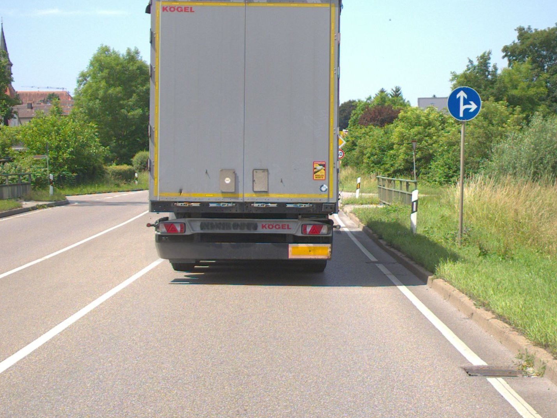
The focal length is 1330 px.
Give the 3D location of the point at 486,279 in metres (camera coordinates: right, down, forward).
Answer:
(2.42, 0.82, 15.52)

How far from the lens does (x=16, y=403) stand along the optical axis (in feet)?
28.8

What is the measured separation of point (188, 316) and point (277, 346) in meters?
2.64

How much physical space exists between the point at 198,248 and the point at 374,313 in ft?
11.5

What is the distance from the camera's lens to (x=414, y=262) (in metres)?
22.6

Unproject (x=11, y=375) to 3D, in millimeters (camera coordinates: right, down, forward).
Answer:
(-1993, 1237, 9999)

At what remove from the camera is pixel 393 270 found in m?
21.0

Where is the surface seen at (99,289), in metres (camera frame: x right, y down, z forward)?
(-2.26, 1.02, 16.94)

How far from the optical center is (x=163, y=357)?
36.2 feet

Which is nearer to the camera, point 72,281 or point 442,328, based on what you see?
point 442,328

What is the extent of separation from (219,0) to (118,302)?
4362mm

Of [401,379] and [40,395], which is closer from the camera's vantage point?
[40,395]

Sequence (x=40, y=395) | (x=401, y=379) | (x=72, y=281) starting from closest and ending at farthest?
(x=40, y=395) < (x=401, y=379) < (x=72, y=281)

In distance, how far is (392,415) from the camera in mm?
8464

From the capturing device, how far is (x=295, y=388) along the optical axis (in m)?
9.48

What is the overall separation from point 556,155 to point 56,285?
33.0 metres

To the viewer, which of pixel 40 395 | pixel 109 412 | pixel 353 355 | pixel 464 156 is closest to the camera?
pixel 109 412

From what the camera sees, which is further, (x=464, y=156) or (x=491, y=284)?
(x=464, y=156)

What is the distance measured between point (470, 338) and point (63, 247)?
1454cm

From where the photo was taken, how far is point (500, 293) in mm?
14082

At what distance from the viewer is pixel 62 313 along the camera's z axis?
565 inches

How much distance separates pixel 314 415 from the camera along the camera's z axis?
852cm

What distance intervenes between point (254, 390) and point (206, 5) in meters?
8.82
